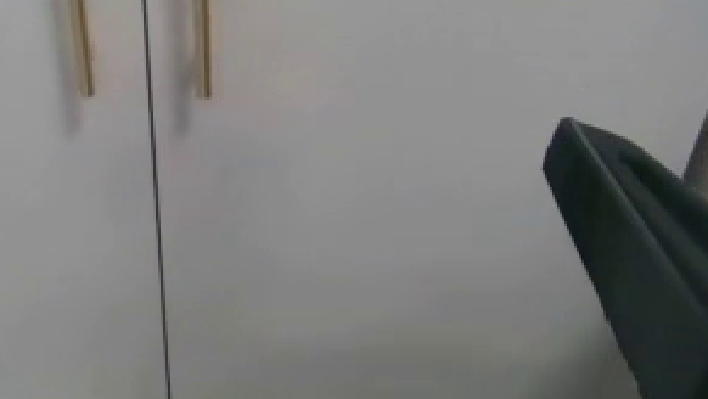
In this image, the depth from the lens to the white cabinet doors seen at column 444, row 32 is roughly 564 mm.
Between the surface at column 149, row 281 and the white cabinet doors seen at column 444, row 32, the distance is 318 mm.
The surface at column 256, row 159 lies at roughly 606 mm from the camera.
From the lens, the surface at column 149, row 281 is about 670 mm away.
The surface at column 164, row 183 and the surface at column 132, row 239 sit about 65 mm from each other.
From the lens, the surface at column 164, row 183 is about 609 mm away.
